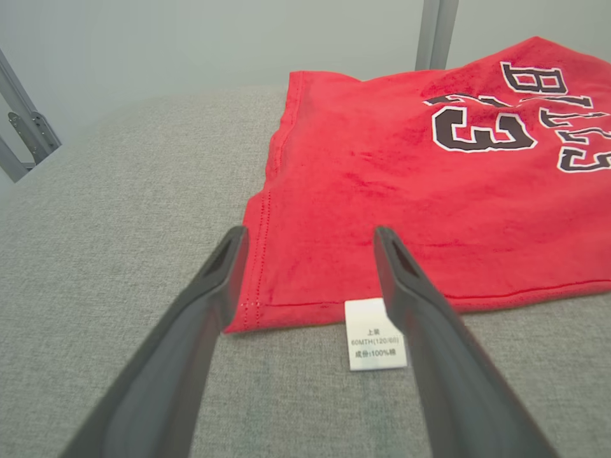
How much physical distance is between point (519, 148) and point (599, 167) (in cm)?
5.2

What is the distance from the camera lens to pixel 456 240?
178 mm

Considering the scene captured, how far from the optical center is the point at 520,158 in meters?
0.221

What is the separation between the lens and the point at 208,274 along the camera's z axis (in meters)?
0.084

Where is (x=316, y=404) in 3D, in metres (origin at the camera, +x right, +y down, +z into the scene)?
(0.005, 0.078, 0.140)

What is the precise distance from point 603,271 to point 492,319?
0.066 metres

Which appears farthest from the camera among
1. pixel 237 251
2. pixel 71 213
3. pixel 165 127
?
pixel 165 127

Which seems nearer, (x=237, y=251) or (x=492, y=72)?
(x=237, y=251)

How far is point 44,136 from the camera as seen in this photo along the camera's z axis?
0.826 meters

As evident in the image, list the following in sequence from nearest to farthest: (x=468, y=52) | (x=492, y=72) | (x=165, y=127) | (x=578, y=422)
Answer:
(x=578, y=422)
(x=492, y=72)
(x=165, y=127)
(x=468, y=52)

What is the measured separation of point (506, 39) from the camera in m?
0.634

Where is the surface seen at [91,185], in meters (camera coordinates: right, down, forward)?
(-0.187, -0.038, 0.265)

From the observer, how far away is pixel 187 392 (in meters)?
0.066

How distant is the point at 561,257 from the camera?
0.167 m

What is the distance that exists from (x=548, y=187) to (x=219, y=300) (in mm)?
223

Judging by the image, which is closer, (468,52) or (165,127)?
(165,127)

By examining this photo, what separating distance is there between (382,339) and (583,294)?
107 millimetres

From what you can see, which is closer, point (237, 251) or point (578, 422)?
point (237, 251)

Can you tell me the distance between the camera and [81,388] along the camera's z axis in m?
0.151

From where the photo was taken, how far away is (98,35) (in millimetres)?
657

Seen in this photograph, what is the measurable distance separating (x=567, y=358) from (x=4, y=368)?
283 mm

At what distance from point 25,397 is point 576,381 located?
0.857 feet

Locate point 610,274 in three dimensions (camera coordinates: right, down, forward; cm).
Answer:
(15.7, 2.4, 15.7)
